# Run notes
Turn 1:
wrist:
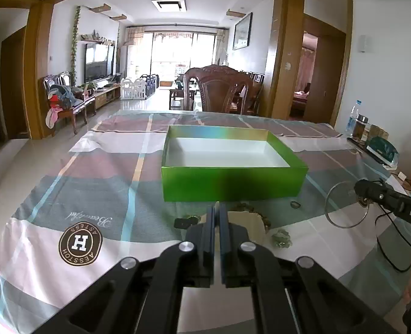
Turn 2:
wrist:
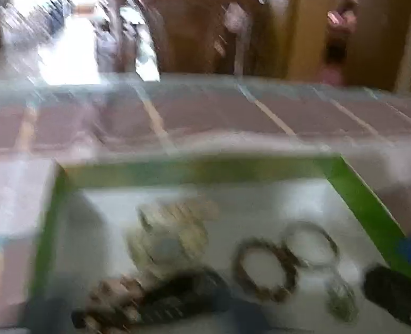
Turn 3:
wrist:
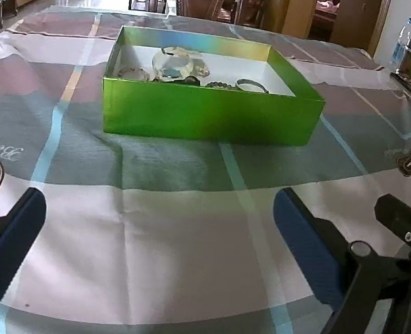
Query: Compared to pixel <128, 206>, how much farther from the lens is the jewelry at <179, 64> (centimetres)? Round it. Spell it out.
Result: Fifteen centimetres.
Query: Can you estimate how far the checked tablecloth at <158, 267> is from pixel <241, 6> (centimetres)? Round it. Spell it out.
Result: One hundred thirteen centimetres.
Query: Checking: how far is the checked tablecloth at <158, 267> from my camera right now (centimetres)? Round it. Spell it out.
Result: Twenty-one centimetres.
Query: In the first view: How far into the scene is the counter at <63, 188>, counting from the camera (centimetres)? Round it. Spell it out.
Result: Thirty-one centimetres.
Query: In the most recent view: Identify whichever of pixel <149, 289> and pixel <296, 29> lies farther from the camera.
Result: Pixel <296, 29>.
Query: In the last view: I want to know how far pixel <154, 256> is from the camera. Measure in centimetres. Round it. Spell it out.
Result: Twenty-two centimetres.
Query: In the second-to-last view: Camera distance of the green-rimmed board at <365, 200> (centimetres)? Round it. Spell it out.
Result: Twenty-eight centimetres.
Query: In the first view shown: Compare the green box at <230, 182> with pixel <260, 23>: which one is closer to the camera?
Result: The green box at <230, 182>.
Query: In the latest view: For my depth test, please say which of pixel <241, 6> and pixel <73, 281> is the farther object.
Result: Pixel <241, 6>.
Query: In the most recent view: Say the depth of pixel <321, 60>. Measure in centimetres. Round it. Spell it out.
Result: Seventy-three centimetres.
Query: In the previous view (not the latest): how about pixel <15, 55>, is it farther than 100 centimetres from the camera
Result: Yep.
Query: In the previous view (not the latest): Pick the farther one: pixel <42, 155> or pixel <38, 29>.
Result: Pixel <38, 29>.
